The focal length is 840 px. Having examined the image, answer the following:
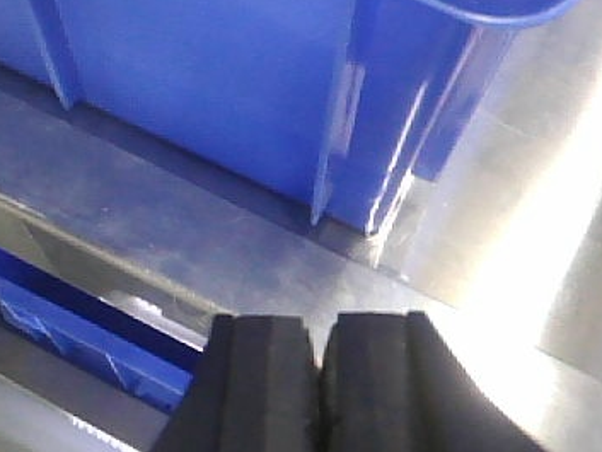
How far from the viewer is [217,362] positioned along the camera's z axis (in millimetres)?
104

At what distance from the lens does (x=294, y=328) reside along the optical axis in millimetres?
110

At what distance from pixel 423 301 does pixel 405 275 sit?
0.02 meters

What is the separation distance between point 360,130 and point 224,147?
0.06 m

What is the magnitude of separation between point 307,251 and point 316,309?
0.80 inches

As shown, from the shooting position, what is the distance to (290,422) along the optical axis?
94 millimetres

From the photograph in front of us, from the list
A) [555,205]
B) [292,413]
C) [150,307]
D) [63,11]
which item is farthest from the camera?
[555,205]

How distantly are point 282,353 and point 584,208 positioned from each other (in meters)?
0.25

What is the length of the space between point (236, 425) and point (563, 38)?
1.018 feet

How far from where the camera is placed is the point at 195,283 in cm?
27.8

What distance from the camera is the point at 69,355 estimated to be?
2.499 ft

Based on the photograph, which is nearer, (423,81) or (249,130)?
(423,81)

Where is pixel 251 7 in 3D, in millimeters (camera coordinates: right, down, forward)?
(-13, -57, 219)

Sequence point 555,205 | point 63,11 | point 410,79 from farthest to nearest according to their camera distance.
1. point 555,205
2. point 63,11
3. point 410,79

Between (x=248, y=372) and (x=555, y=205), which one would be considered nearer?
(x=248, y=372)

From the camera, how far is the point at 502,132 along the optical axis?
1.104 ft

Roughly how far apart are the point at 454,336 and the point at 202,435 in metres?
0.20

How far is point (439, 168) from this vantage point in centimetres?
29.7

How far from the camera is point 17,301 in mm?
656

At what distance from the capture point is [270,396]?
0.322 ft

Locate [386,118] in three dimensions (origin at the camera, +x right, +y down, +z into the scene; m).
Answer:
(0.024, -0.031, 0.240)

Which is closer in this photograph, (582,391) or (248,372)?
(248,372)

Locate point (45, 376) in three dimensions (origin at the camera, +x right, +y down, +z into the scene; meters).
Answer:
(-0.229, 0.134, 0.782)
